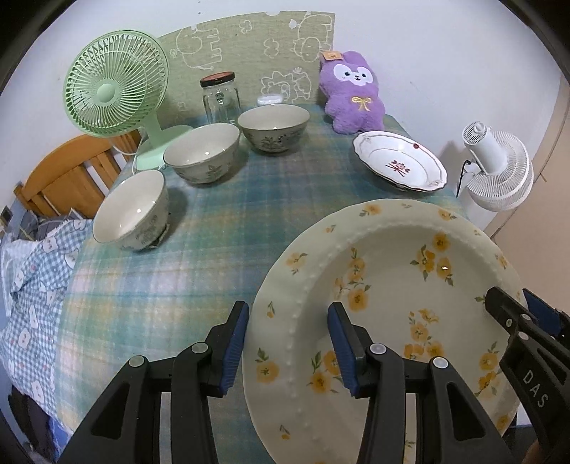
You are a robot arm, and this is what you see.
Operator: Along the viewing direction, how far away is the spot at pixel 276,208? Use cm.
Robot: 29.7
Operator: depth check: the plaid tablecloth at pixel 200,271 vs the red motif at pixel 399,161, which is farther
Robot: red motif
Operator: Depth order question: does the spot at pixel 321,371 come after the purple plush toy at pixel 353,93 going away from the camera?
Robot: No.
